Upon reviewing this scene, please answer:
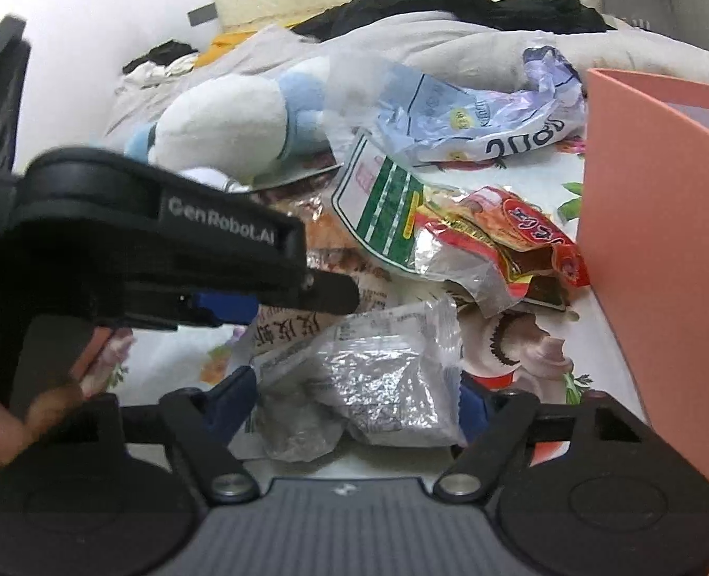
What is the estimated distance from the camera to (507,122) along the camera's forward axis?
339 mm

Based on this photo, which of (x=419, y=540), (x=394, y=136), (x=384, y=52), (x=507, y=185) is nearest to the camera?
(x=419, y=540)

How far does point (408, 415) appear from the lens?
125mm

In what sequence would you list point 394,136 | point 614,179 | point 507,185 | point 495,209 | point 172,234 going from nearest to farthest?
1. point 172,234
2. point 614,179
3. point 495,209
4. point 507,185
5. point 394,136

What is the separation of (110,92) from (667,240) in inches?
78.50

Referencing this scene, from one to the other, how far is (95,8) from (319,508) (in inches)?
82.07

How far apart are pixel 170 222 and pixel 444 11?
778mm

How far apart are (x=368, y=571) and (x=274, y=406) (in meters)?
0.109

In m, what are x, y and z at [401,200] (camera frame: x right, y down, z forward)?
(0.029, -0.054, 0.237)

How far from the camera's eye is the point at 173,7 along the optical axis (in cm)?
149.3

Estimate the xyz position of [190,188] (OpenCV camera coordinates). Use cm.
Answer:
(-4.3, -2.6, 9.5)

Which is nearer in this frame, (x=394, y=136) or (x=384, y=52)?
(x=394, y=136)

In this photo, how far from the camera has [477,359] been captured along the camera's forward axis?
0.603ft

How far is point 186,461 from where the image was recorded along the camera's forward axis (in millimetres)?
66

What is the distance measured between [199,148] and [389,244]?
0.208 metres

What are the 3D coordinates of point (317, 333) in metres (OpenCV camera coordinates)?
(-0.017, 0.020, 0.172)

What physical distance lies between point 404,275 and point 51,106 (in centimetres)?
165.6

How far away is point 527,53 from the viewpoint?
0.360 metres

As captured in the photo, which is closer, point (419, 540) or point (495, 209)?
point (419, 540)

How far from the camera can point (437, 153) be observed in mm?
328

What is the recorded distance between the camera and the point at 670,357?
0.115 m

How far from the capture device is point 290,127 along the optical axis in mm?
343

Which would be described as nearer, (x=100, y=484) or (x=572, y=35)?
(x=100, y=484)
